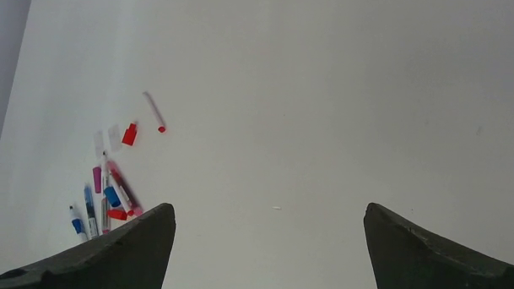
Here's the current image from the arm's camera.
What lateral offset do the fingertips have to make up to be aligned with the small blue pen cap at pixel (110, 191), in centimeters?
Left: 24.4 cm
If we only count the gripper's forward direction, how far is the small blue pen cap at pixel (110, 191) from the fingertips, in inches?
About 8.2 in
